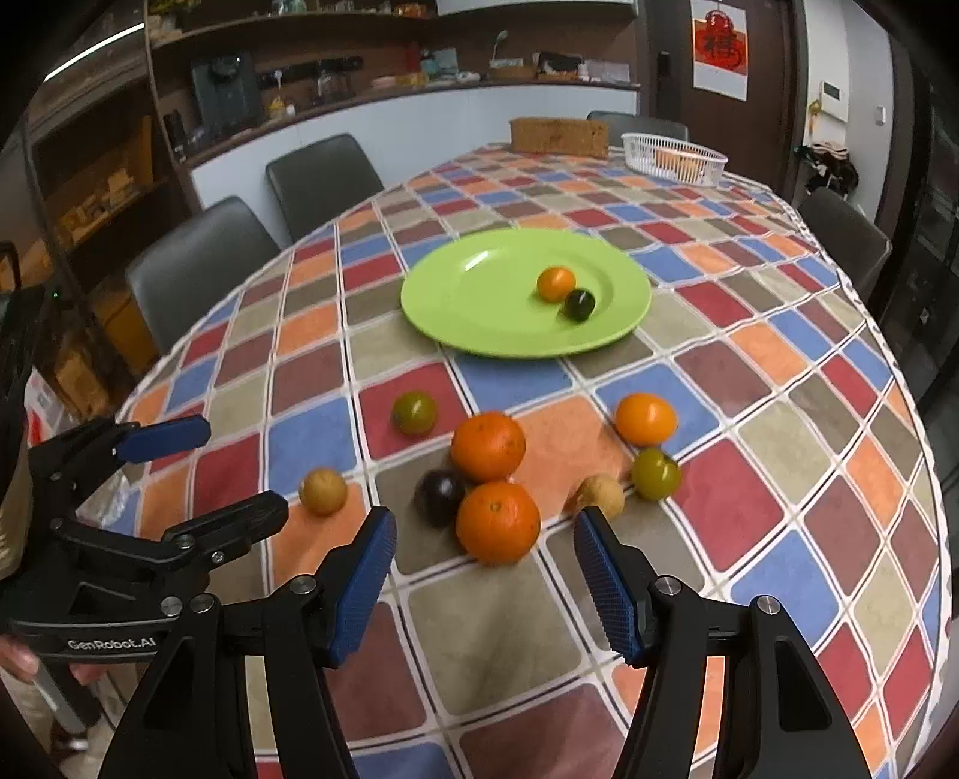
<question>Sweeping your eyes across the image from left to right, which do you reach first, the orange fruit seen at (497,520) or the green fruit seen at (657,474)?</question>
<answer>the orange fruit</answer>
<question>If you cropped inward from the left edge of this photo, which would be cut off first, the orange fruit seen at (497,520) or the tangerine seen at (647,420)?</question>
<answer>the orange fruit</answer>
